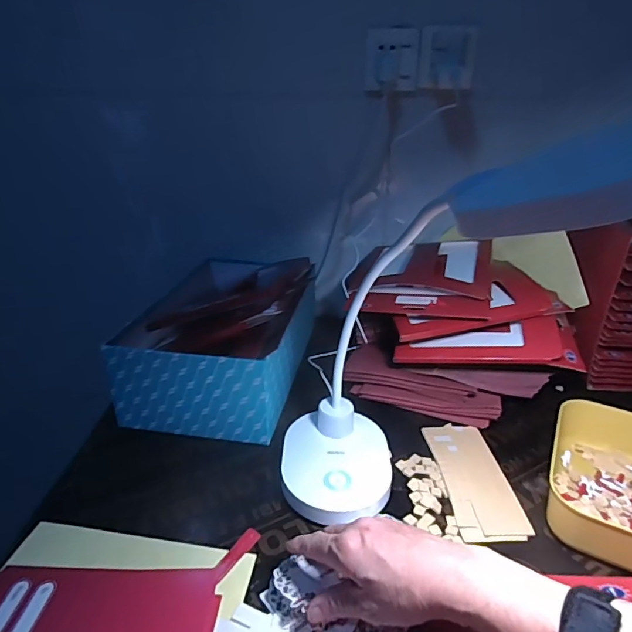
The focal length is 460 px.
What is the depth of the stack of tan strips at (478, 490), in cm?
51.6
